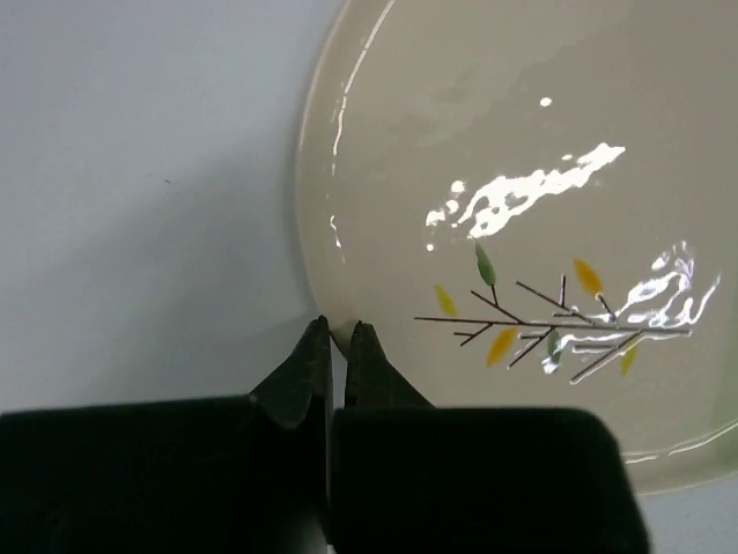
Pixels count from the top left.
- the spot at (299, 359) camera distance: 107 mm
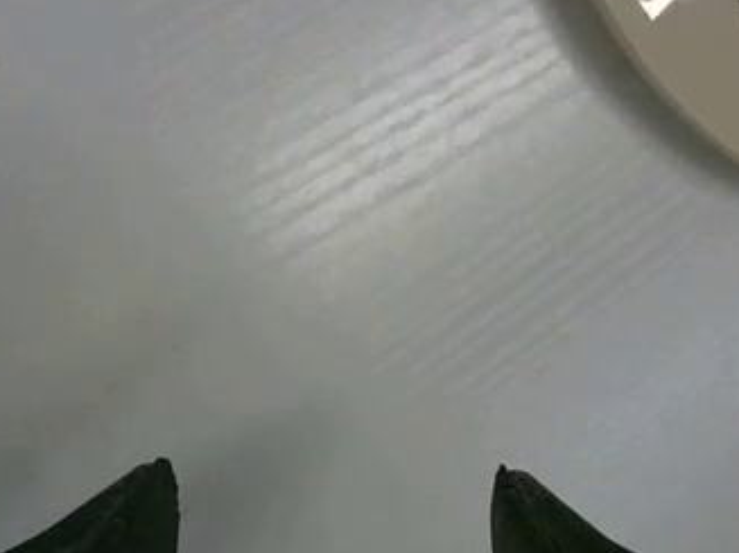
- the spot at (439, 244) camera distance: 220 mm
